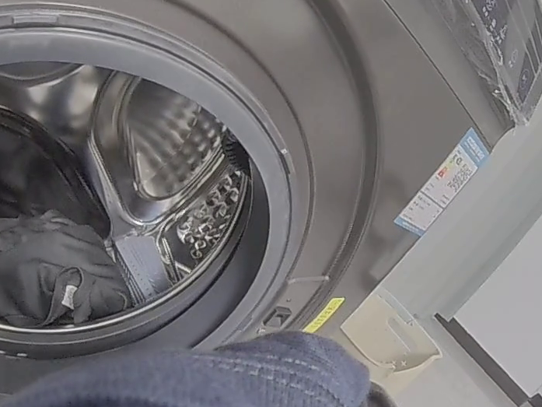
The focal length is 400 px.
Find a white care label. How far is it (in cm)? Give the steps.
Location: (470, 152)
Edges: (407, 229), (481, 141)
Size in the image = sqrt((481 - 407)^2 + (229 - 141)^2) = 115 px
Physical size: about 11.1 cm
Distance from the camera = focal length * physical size / size in the image = 400 * 11.1 / 115 = 38.6 cm
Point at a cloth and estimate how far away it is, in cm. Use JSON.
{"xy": [45, 268], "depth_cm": 35.7}
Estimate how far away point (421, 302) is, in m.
2.066
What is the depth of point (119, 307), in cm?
38.4
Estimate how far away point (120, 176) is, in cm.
51.8
